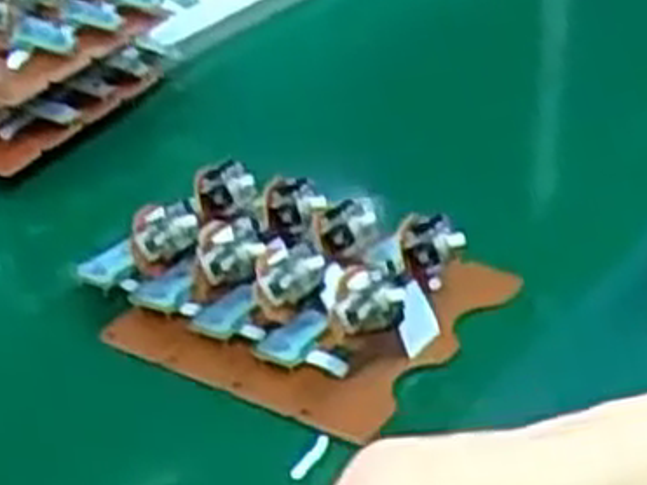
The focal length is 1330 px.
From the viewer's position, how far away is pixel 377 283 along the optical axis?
18.47 inches

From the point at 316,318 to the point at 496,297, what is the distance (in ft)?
0.271

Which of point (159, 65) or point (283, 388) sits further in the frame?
point (159, 65)

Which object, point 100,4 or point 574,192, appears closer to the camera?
point 100,4

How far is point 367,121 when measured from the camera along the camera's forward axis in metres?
1.201

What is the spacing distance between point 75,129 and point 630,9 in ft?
2.784

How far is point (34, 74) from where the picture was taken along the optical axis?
63.2cm

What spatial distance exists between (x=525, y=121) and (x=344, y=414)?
0.993 meters

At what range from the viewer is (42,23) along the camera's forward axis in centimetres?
64.3

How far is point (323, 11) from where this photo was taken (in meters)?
0.880

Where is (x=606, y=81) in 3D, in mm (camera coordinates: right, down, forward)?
(309, -176, 1467)

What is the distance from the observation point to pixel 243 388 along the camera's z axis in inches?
19.04

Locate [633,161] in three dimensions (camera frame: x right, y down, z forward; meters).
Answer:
(0.385, -0.100, 1.661)

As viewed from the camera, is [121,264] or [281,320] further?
[121,264]

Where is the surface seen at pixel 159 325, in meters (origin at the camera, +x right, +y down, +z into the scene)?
(-0.064, 0.032, 0.516)

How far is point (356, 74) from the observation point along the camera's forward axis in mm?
1074

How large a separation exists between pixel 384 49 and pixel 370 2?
0.419 ft

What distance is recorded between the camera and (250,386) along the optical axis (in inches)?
19.00

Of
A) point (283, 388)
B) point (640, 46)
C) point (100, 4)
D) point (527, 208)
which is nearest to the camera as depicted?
point (283, 388)

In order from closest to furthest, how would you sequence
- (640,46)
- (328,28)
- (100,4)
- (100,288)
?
(100,288)
(100,4)
(328,28)
(640,46)

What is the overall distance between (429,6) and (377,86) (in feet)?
0.370

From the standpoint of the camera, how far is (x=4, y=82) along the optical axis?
2.068 feet

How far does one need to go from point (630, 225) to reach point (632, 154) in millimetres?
152
